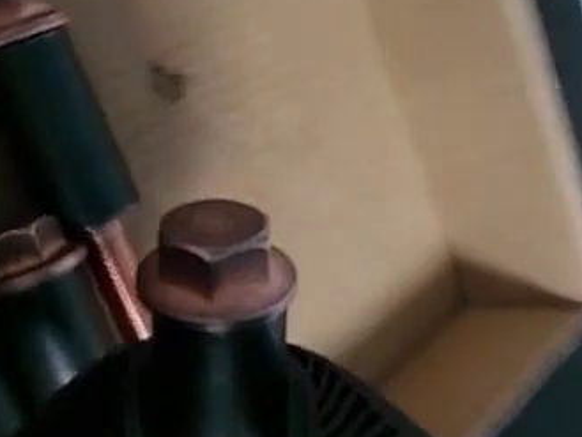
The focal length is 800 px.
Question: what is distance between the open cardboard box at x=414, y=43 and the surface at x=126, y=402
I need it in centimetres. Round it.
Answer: 13

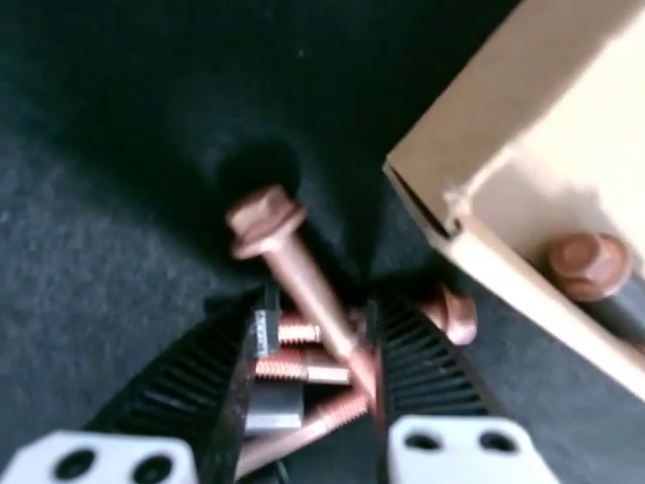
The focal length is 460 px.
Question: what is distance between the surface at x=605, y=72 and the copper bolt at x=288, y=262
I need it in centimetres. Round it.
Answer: 9

